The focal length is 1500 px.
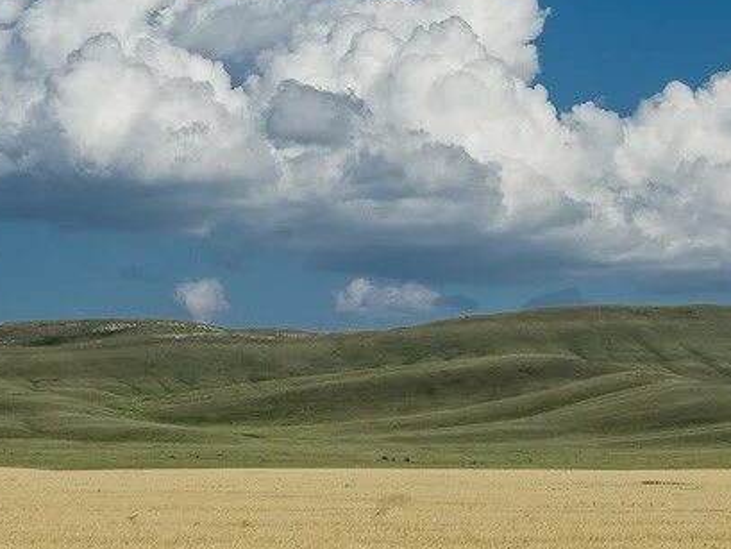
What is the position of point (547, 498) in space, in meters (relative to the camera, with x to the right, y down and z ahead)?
(7.60, 9.34, 61.69)

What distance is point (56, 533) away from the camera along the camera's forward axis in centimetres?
3843

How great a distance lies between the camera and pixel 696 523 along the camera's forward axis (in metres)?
44.2

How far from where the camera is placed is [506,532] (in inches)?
1555

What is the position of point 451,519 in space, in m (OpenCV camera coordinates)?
(2.61, 7.48, 45.22)

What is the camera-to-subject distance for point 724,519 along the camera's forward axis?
1817 inches

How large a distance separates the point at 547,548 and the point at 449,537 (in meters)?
3.72

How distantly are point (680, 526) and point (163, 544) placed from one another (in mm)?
15714

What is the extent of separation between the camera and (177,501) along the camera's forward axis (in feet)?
190

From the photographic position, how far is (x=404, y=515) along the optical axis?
47.4m

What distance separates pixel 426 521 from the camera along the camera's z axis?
44.4 meters

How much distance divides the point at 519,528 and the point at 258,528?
23.8 ft

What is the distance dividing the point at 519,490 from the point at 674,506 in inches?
601

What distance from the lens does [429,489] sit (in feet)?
233

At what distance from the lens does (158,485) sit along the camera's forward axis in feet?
247

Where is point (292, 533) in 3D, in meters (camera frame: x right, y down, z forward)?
(-1.90, 6.72, 38.63)
